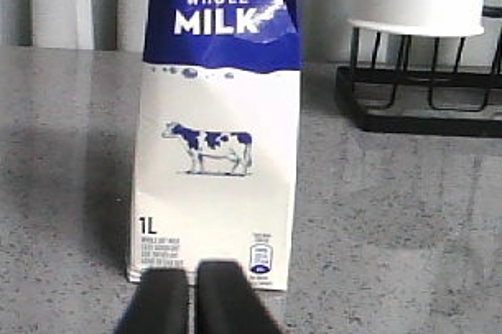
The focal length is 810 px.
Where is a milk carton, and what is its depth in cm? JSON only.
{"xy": [219, 73], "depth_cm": 32.9}
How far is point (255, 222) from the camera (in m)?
0.357
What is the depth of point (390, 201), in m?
0.470
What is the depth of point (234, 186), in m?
0.350
